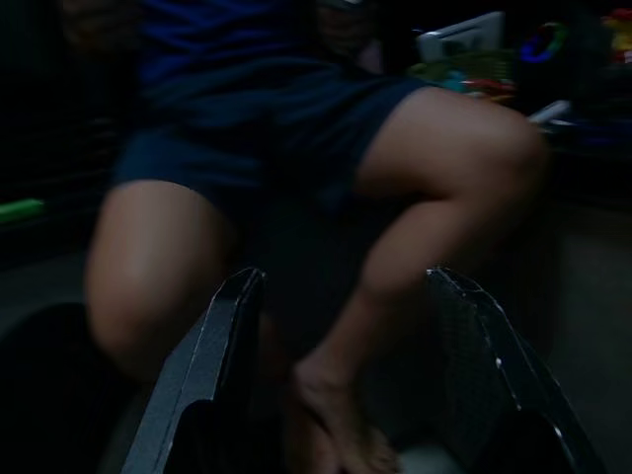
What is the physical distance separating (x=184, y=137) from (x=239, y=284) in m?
0.45

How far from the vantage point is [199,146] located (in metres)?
0.50

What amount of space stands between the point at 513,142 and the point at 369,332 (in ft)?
0.92

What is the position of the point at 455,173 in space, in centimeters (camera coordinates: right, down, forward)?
(15.0, -6.6, 43.8)

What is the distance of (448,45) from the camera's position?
38.33 inches

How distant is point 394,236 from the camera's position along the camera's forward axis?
484mm

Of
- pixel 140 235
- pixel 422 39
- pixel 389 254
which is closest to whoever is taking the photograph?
pixel 140 235

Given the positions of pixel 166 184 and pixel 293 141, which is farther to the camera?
pixel 293 141

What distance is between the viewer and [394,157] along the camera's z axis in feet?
1.58

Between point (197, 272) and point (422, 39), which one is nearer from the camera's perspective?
point (197, 272)

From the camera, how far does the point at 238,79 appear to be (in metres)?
0.56

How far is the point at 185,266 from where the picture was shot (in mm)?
367

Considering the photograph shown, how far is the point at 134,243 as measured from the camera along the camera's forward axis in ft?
1.18

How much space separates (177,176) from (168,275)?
12.7cm

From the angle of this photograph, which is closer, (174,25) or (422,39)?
(174,25)

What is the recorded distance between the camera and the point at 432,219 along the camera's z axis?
0.45 m

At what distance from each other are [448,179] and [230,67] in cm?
34.6

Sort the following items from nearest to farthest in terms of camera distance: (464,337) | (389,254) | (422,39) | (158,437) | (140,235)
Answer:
(158,437), (464,337), (140,235), (389,254), (422,39)

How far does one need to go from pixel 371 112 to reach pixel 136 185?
0.965 ft

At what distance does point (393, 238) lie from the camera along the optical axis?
485mm

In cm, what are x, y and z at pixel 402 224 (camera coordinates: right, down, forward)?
(10.1, -1.1, 48.2)

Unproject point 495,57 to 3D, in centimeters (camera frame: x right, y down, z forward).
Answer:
(42.6, -42.4, 96.0)

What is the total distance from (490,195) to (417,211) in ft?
0.27
